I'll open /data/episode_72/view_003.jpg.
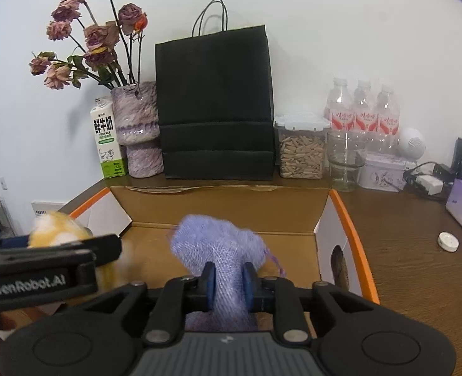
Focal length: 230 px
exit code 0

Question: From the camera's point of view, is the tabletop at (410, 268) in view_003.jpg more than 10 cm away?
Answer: Yep.

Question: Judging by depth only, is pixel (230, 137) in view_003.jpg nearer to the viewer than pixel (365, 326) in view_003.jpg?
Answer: Nope.

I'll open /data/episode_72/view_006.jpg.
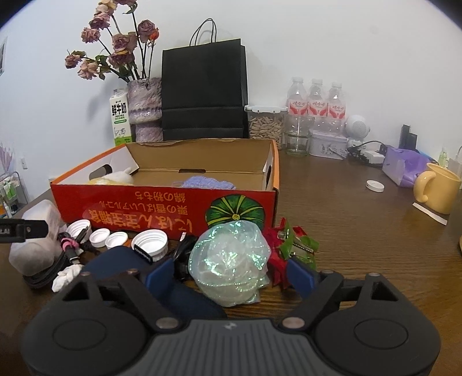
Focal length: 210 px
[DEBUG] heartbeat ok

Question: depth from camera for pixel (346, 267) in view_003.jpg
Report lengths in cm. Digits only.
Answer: 18.0

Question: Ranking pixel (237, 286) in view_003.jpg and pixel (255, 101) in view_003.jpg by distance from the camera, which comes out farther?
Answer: pixel (255, 101) in view_003.jpg

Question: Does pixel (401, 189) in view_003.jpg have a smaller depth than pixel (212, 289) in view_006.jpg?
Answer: Nope.

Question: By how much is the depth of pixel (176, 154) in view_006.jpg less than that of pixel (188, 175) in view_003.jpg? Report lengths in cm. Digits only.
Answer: 10.8

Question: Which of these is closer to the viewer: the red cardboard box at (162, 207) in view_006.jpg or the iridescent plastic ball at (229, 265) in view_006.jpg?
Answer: iridescent plastic ball

